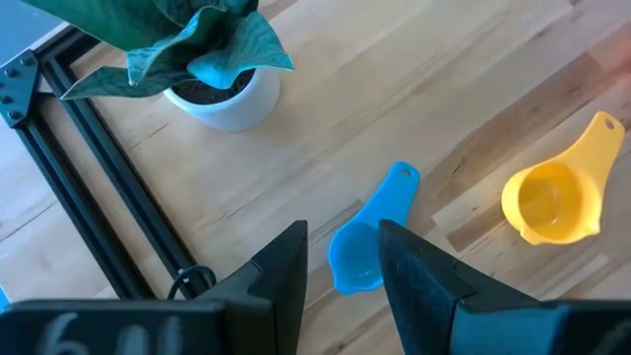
In image terms, to be aligned with the gripper, the green plant must travel to the right.
On the horizontal axis of the image, the teal cup is positioned relative to the gripper on the right.
Sliding the teal cup over to the green plant would move it in the image in this vertical direction: up.
